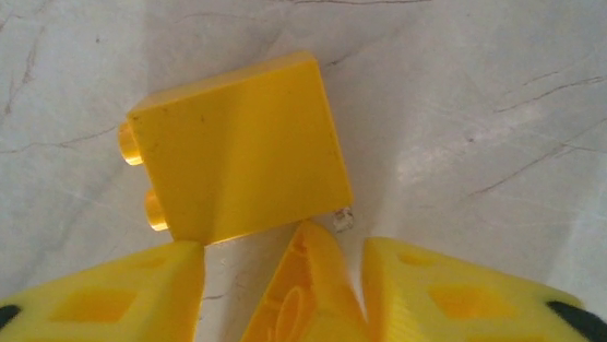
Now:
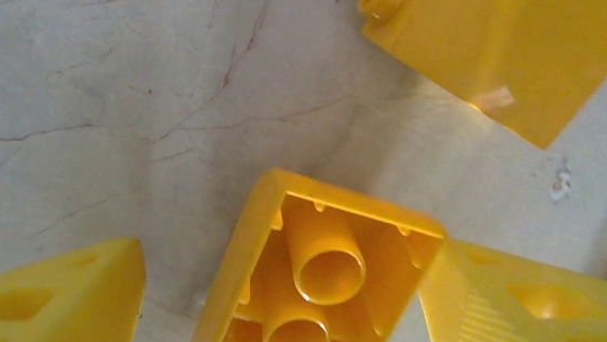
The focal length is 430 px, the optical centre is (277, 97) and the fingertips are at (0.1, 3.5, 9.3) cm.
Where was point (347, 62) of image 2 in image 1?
[115, 95]
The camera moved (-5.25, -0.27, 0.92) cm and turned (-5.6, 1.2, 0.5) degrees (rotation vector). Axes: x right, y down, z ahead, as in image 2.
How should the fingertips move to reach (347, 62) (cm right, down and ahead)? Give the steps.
Same point in image 1: (115, 95)
Lens distortion: small
Without the rotation = (115, 95) rotated by (5.6, -1.2, -0.5) degrees = (104, 54)
Parallax in x = 104 − 347 = -243 px
Pixels from centre = 104 − 277 = -173 px
Depth = (focal length × move right − pixels from centre × move ahead) ÷ parallax = (430 × (-5.25) − (-173) × 0.92) ÷ (-243) = (-2257.5 − (-159.16)) ÷ (-243) = -2098.34 ÷ (-243) = 8.6 cm
Right of the camera = (x − centre x) × depth ÷ focal length = (347 − 277) × 8.6 ÷ 430 = 1.4 cm
Down from the camera = (y − centre y) × depth ÷ focal length = (62 − 97) × 8.6 ÷ 430 = -0.7 cm
From the fingertips = (right, down, depth) − fingertips = (1.4, -0.7, 8.6) − (0.1, 3.5, 9.3) = (1.3, -4.2, -0.7) cm
Between the fingers? no
